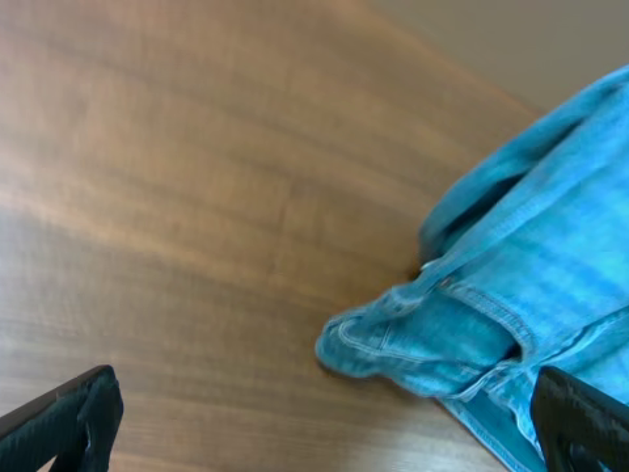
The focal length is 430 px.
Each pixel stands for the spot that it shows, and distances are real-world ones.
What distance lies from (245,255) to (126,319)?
0.304 feet

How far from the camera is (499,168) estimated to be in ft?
0.786

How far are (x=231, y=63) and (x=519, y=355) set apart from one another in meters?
0.333

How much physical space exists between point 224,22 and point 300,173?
163 mm

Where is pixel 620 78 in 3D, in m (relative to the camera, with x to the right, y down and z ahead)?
(0.146, -0.076, 0.197)

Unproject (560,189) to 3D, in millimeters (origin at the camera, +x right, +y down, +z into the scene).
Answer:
(118, -22, 199)

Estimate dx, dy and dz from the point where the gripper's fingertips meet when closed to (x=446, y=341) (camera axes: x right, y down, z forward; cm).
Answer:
(8.3, 3.5, 17.8)

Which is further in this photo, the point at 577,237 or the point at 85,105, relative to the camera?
the point at 85,105

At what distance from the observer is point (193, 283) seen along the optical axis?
0.297 meters

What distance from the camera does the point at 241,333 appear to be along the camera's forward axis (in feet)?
0.979

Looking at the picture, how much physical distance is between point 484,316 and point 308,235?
0.153 meters

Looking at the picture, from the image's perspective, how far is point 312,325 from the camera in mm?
324

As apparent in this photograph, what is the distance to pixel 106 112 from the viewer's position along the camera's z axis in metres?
0.315

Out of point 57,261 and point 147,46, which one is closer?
point 57,261

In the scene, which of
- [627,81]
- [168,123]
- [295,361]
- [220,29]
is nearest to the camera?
[627,81]

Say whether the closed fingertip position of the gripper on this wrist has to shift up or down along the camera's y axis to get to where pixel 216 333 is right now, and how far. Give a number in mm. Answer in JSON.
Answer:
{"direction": "down", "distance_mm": 32}

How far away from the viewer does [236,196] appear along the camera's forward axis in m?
0.336

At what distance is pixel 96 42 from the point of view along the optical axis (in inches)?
13.08

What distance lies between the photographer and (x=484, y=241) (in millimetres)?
211

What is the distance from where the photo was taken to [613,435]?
67 mm

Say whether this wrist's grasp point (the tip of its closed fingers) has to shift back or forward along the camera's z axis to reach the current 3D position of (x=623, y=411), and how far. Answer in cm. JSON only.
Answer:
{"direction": "back", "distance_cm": 2.6}

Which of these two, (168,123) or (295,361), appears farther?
(168,123)

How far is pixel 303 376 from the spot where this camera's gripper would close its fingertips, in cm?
22.2

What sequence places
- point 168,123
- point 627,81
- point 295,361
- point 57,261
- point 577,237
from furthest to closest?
point 168,123, point 295,361, point 57,261, point 577,237, point 627,81

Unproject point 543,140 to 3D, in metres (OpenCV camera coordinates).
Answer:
(0.119, -0.049, 0.216)

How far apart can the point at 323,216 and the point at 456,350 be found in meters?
0.154

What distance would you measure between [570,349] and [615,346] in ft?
0.177
